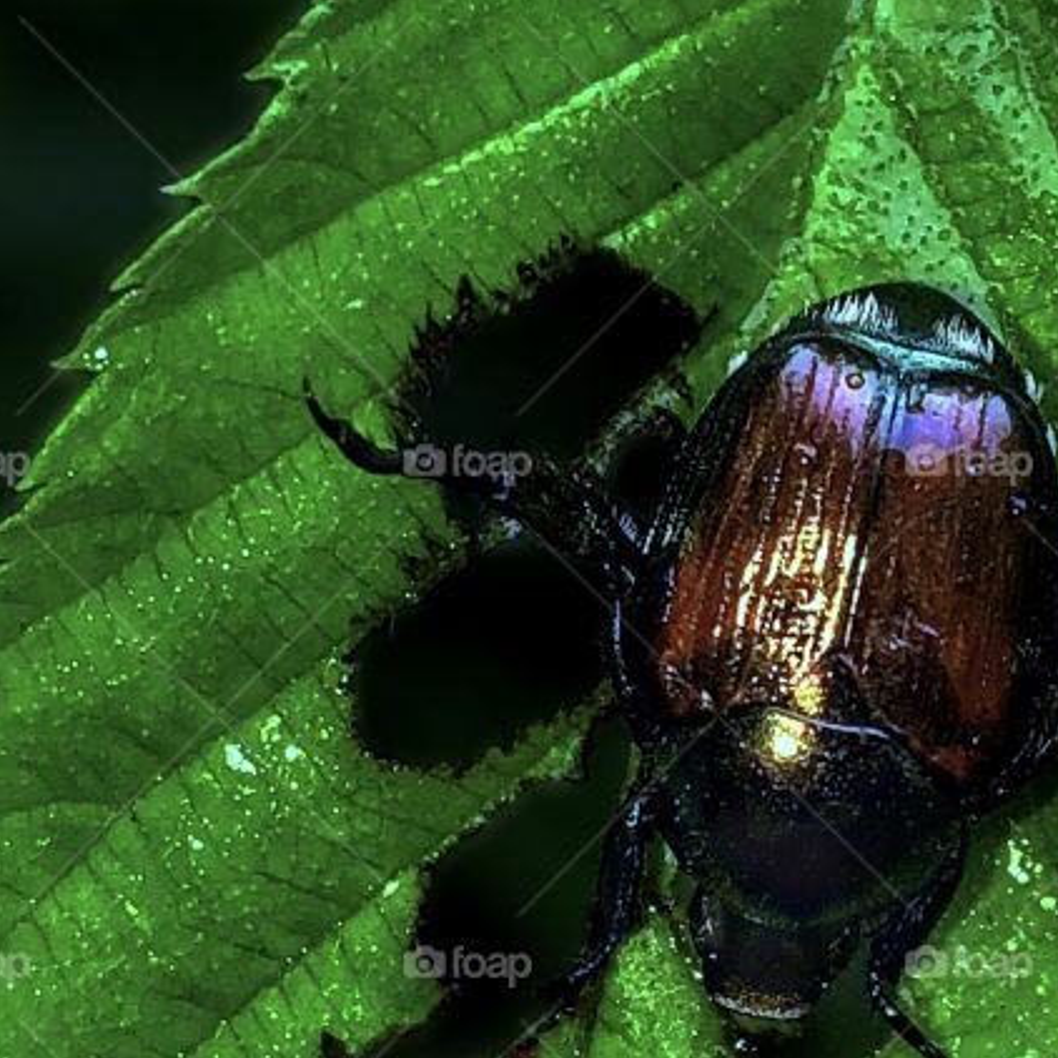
> How far away does the beetle seen at (846, 650) sit from the point where this was shot, in inches? Leave out the unit.
2.0
